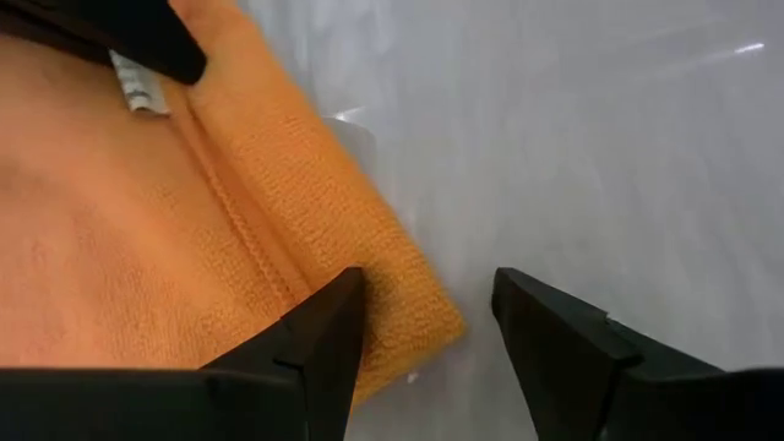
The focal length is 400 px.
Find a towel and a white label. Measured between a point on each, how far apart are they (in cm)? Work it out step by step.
Towel: pixel (148, 246), depth ≈ 12.2 cm
White label: pixel (139, 88), depth ≈ 12.2 cm
Offset in the image plane ≈ 4.9 cm
Depth offset = 12.2 − 12.2 = 0.0 cm
Straight-line distance = √(offset in the image plane² + depth offset²) = √(4.9² + 0.0²) = 4.9 cm
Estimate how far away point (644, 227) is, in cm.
10.5
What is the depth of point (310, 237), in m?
0.11
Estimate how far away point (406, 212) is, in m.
0.12
